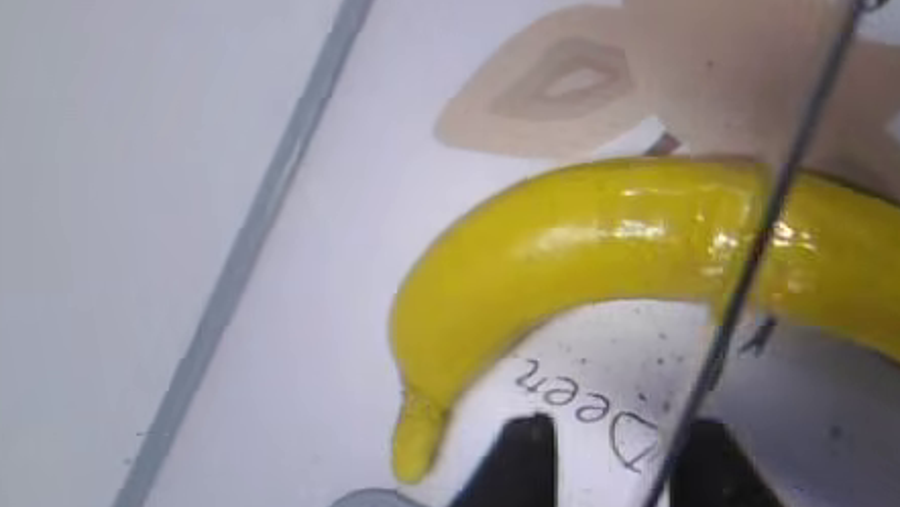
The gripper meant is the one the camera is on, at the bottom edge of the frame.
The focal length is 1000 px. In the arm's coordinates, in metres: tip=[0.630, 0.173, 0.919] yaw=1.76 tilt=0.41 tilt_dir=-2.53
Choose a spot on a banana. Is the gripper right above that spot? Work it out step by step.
Banana: at (837, 257)
Spot straight below the gripper: (697, 349)
Gap right in the image ≈ 0.032 m
Gap up in the image ≈ 0.025 m
Image right, in the arm's axes = (cos(yaw), sin(yaw)) = (cos(1.76), sin(1.76)) = (-0.188, 0.982)
Image up, in the arm's axes = (-sin(yaw), cos(yaw)) = (-0.982, -0.188)
Move = gap right * image right + gap up * image up = 0.032 * (-0.188, 0.982) + 0.025 * (-0.982, -0.188) = (-0.031, 0.027) m
Goal = tip + move = (0.630, 0.173) + (-0.031, 0.027) = (0.599, 0.200) m
Distance to move = sqrt((-0.031)^2 + 0.027^2) = 0.041 m
Lined up (within 0.02 m)? 0.041 >= 0.02, so no
